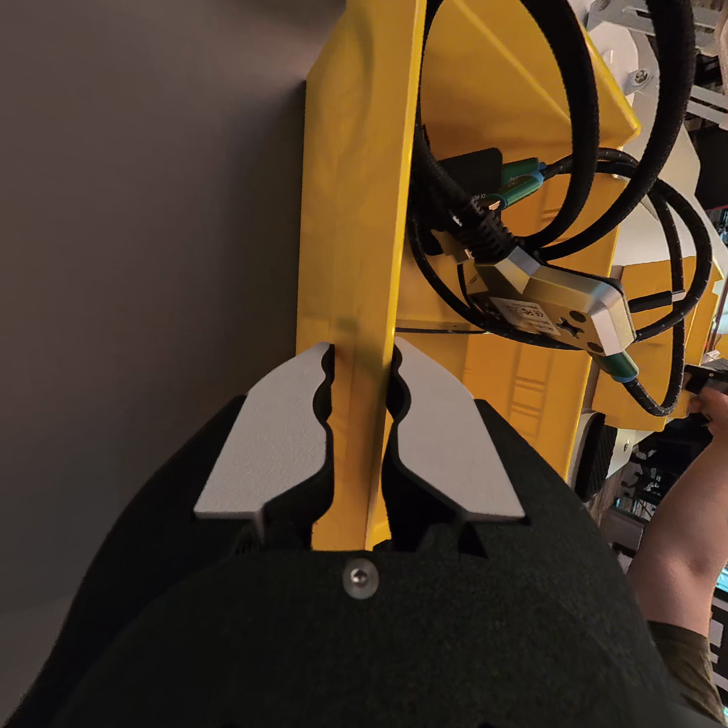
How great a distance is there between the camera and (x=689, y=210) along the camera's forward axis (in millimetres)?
181

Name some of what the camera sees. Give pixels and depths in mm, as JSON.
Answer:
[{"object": "yellow bin", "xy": [354, 204], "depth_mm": 128}, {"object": "green-ended plug", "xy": [618, 364], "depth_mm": 155}]

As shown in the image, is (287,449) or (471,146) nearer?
(287,449)

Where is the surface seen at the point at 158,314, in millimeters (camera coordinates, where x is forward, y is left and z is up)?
(151, 102, 25)

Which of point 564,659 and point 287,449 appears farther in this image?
point 287,449

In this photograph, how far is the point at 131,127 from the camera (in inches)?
5.24

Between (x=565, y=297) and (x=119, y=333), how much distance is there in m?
0.208

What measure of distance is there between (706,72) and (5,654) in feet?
3.431

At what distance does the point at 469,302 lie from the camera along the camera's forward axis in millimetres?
239

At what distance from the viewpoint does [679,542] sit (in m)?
0.532

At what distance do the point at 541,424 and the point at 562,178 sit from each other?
0.192m

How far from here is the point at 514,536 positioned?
2.34 inches

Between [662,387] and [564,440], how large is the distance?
1.313ft

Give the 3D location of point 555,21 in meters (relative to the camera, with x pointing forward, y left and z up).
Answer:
(0.091, -0.057, 0.102)

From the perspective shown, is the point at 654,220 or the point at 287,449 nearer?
the point at 287,449

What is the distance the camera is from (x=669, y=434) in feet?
5.996

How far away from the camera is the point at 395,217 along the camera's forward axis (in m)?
0.105

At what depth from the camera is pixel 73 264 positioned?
130 millimetres
